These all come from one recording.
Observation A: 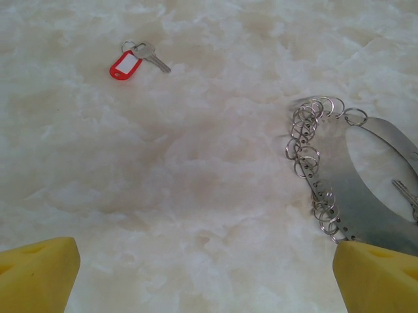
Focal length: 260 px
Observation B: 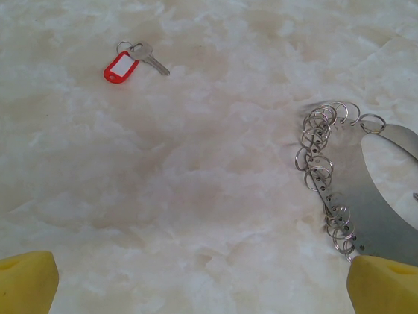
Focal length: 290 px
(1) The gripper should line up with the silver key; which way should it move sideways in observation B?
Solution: left
